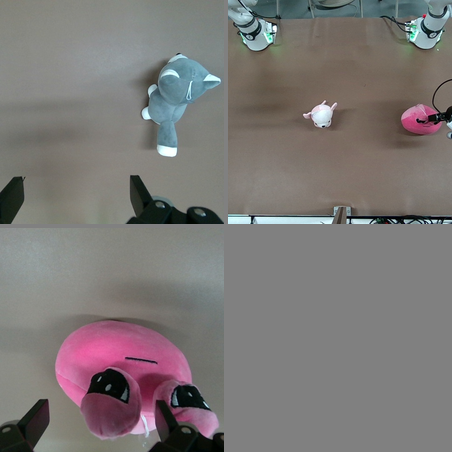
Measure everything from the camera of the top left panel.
Q1. sideways move needed to align with the grey-and-white dog plush at [176, 100]?
a) 23.2 centimeters to the right b) 23.2 centimeters to the left
A1. a

Q2. gripper pushed 19 centimeters where it points... still short of the grey-and-white dog plush at [176, 100]?
a) No b) Yes
A2. b

Q3. State the up/down offset of the grey-and-white dog plush at [176, 100] from the gripper's pointing line in the end effector's frame.
a) 5.8 centimeters down b) 5.8 centimeters up
A3. b

